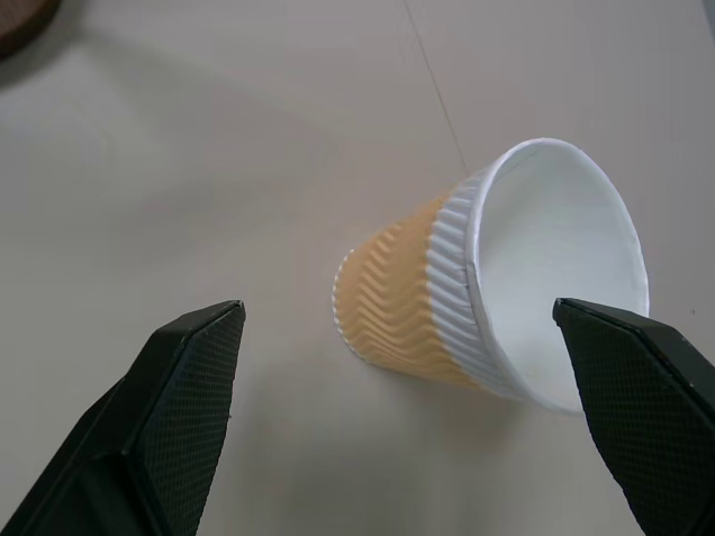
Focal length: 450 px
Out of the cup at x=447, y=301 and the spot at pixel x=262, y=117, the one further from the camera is the spot at pixel x=262, y=117.
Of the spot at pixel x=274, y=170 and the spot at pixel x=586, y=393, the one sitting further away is the spot at pixel x=274, y=170.
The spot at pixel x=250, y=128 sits 18 centimetres from the camera.
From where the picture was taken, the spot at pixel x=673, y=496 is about 6 centimetres away.
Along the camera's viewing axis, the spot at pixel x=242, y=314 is 10 centimetres out.
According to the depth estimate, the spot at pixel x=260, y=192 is 18 centimetres from the camera.
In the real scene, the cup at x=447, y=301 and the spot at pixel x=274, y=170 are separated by 10 centimetres, point to point.
